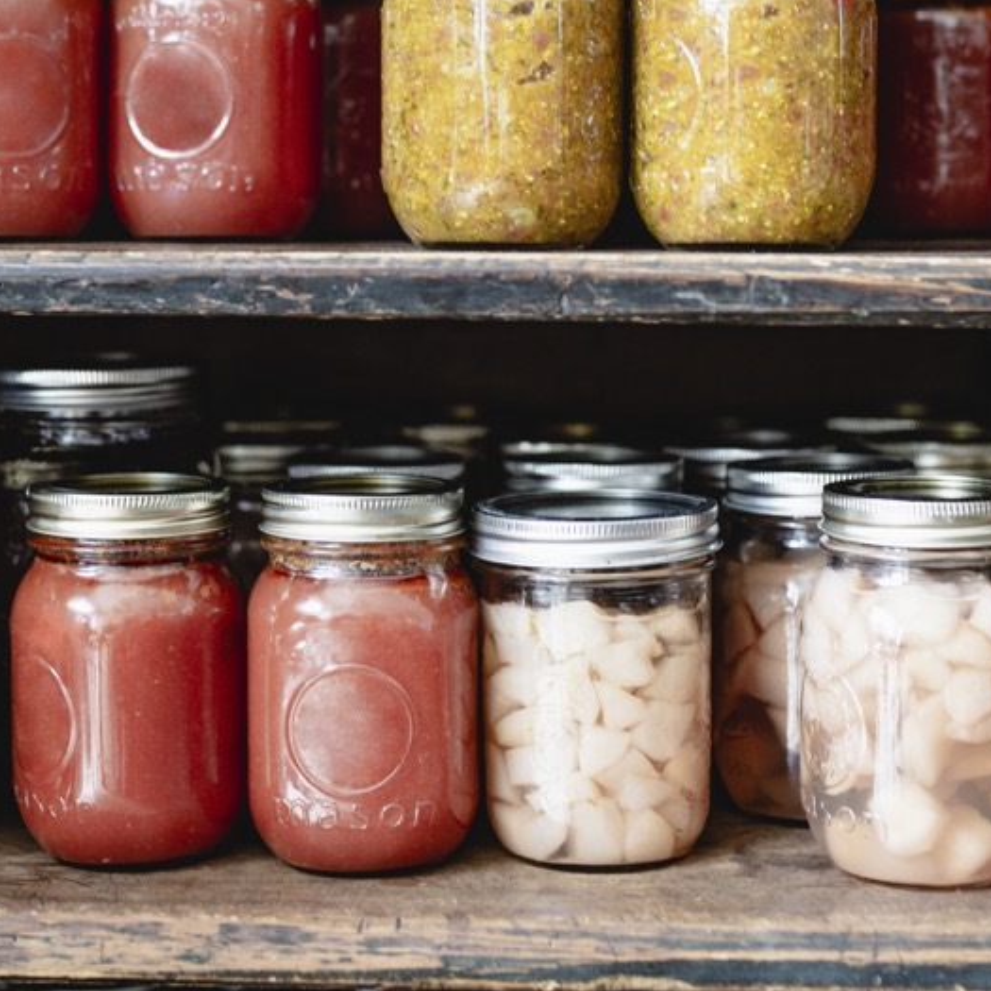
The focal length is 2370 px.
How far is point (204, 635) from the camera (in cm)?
81.6
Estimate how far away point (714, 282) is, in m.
0.766
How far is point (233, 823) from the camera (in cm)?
83.8
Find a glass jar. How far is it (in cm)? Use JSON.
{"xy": [923, 682], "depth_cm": 79.3}
